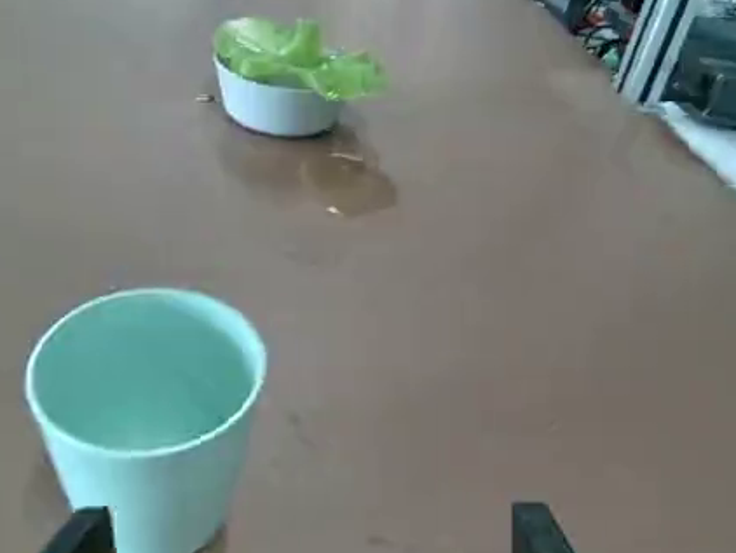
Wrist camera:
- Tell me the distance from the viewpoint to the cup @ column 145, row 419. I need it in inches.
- Around 10.9 inches.
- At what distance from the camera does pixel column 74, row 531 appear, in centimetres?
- That's 12.5 centimetres.
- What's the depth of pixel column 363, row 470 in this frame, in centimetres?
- About 30.5 centimetres from the camera.
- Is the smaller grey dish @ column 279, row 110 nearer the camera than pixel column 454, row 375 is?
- No.
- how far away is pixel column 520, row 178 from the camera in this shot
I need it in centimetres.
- Approximately 56.6 centimetres.
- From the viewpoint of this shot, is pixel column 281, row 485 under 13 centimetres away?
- No.
